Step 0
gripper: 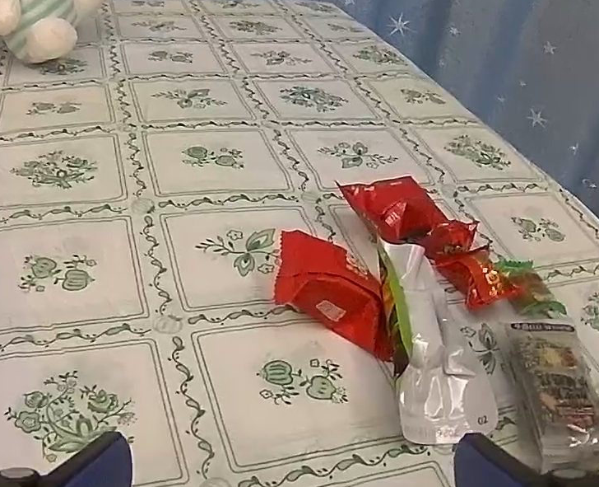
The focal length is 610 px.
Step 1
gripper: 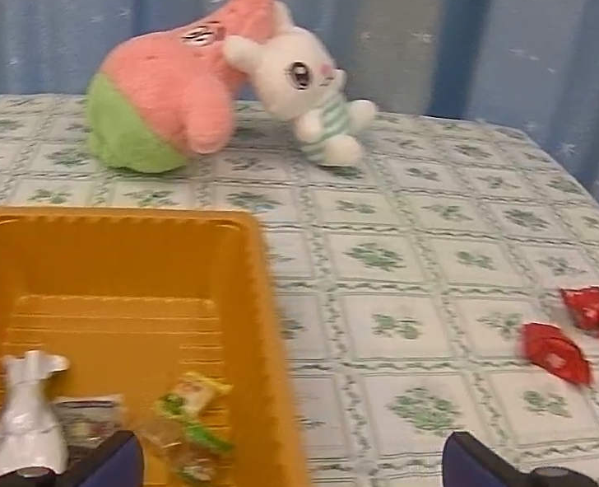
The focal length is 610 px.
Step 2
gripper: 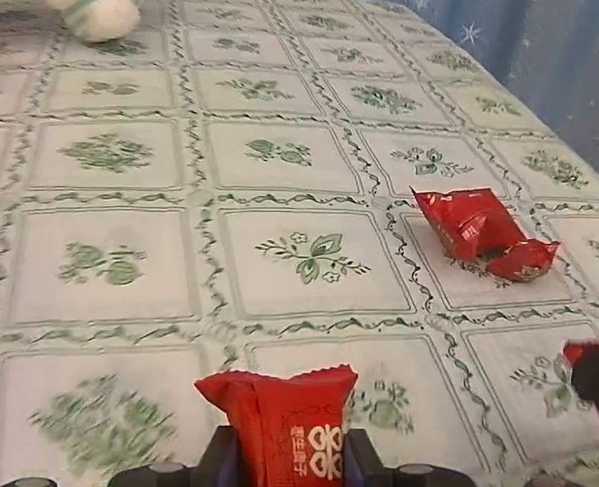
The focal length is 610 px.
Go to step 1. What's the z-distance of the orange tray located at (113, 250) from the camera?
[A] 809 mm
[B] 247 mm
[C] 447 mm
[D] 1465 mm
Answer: [C]
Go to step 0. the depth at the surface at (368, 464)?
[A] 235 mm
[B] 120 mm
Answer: [A]
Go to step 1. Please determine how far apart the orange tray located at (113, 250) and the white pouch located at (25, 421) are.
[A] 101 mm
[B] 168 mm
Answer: [B]
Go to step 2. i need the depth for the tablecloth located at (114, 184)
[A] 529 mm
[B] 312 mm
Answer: [B]
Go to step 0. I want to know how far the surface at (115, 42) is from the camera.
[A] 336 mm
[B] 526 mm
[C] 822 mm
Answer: [B]
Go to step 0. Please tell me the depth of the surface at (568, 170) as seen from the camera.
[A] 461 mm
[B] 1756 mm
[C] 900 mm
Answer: [C]
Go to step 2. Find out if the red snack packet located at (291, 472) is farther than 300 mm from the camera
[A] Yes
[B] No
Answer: [B]
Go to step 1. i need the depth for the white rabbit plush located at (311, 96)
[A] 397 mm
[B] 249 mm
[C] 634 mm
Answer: [C]
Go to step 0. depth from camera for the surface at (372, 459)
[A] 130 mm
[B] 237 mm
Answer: [B]
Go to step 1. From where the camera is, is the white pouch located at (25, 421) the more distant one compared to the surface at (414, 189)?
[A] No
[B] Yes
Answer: [A]
